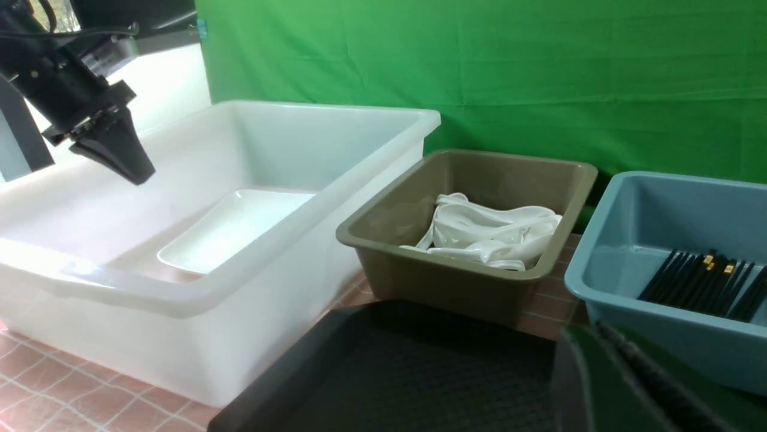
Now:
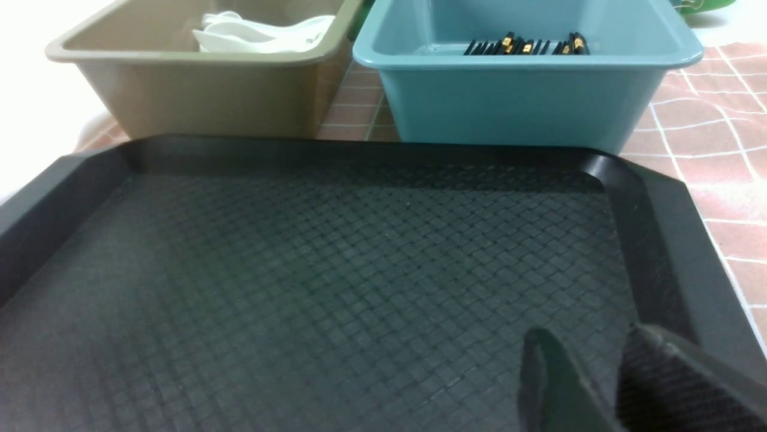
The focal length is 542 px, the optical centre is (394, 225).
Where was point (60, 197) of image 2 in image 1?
[329, 345]
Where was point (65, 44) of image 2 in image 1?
[349, 229]
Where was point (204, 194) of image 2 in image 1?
[425, 361]
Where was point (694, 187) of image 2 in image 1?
out of view
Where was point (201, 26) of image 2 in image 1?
[435, 203]
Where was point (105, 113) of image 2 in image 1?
[359, 270]
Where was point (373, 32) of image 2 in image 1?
[583, 261]
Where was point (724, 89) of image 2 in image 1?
out of view
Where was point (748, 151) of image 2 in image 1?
out of view
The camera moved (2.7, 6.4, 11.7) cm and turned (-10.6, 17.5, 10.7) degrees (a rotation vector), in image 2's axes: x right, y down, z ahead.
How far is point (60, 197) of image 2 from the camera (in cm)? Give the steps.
In image 1: (329, 345)
Lens distortion: small
Corrected for the turn = (329, 345) rotated by (10.6, -17.5, -10.7) degrees = (170, 275)
Shift in x = 170 - 60 = 110 px
Pixels from centre = 170 - 394 = -224 px
Depth = (focal length * move right - pixels from centre * move ahead) / shift = (542 * 2.7 - (-224) * 11.7) / 110 = (1463.4 - (-2620.8)) / 110 = 4084.2 / 110 = 37.1 cm
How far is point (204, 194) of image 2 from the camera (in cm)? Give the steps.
In image 1: (425, 361)
Lens distortion: small
Corrected for the turn = (425, 361) rotated by (10.6, -17.5, -10.7) degrees = (274, 267)
Shift in y = 267 - 194 = 73 px
Pixels from centre = 267 - 225 = 42 px
Depth = (focal length * move down - pixels from centre * move ahead) / shift = (542 * 6.4 - 42 * 11.7) / 73 = (3468.8 - 491.4) / 73 = 2977.4 / 73 = 40.8 cm
